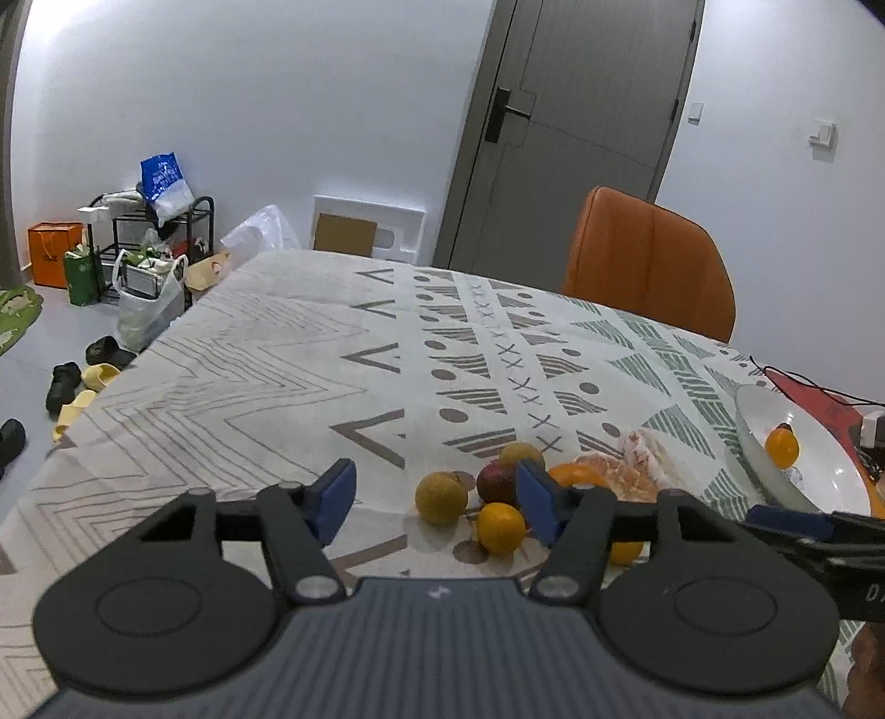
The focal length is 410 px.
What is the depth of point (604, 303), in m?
0.714
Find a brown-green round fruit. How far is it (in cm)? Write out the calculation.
Position in the image: (441, 498)
Opposite edges: (415, 499), (467, 499)
Span in pixels = 467 - 415 = 52 px
True span ~ 2.5 cm
Depth = focal length * true span / span in pixels = 410 * 2.5 / 52 = 19.7 cm
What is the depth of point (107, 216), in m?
1.256
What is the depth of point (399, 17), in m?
1.135
